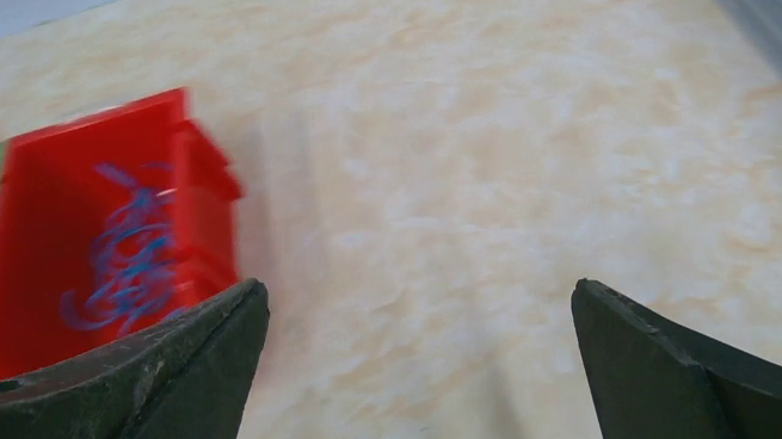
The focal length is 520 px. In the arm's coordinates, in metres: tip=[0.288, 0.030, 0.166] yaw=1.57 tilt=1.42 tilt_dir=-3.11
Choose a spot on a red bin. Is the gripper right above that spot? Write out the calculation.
Red bin: pixel (57, 197)
Spot straight below the gripper: (477, 401)
Gap right in the picture ≈ -0.263 m
Gap up in the picture ≈ 0.123 m
Picture right, in the arm's axes = (cos(yaw), sin(yaw)) = (cos(1.57), sin(1.57)) = (0.001, 1.000)
Picture up, in the arm's axes = (-sin(yaw), cos(yaw)) = (-1.000, 0.001)
Move = gap right × picture right + gap up × picture up = -0.263 × (0.001, 1.000) + 0.123 × (-1.000, 0.001) = (-0.123, -0.263) m
New position = tip + move = (0.288, 0.030) + (-0.123, -0.263) = (0.165, -0.233) m
Distance to move = √((-0.123)² + (-0.263)²) = 0.290 m
Lined up (within 0.02 m)? 0.290 ≥ 0.02, so no
